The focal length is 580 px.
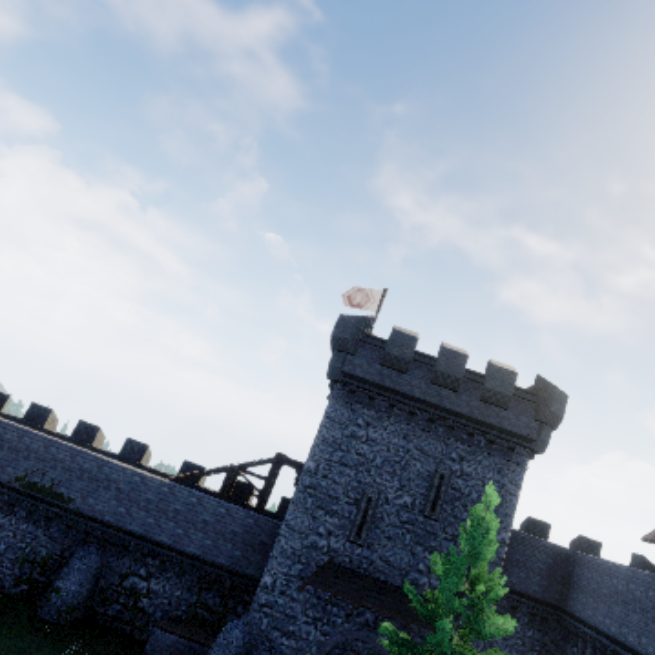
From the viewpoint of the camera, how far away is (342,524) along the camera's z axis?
27.3m

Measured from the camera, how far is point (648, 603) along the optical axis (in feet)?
67.4

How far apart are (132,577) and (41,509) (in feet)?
18.5

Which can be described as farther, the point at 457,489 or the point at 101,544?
the point at 101,544

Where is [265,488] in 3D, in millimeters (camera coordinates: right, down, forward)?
(-2865, 8193, 31826)

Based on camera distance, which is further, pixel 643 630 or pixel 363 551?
pixel 363 551

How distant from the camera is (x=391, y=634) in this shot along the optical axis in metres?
19.1

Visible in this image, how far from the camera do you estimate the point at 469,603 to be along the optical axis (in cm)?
1880

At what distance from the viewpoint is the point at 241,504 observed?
34.6 metres

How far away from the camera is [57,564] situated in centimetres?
3098

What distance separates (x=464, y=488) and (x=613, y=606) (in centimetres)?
746

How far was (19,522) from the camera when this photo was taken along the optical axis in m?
31.5

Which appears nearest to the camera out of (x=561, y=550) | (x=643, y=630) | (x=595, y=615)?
(x=643, y=630)

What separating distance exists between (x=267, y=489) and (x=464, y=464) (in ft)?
34.3

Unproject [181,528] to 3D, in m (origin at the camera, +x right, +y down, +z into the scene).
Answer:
(-6.71, 9.60, 30.62)

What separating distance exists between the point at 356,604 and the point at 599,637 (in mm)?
9986

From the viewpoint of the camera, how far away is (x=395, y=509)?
2733 centimetres

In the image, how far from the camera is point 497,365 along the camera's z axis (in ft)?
90.9

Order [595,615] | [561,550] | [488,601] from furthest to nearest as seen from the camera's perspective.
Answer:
[561,550] > [595,615] > [488,601]

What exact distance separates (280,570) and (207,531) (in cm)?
517

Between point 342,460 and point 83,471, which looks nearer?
point 342,460

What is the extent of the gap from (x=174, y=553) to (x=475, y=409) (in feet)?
52.5

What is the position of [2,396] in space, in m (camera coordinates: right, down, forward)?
(-18.29, 3.82, 36.97)
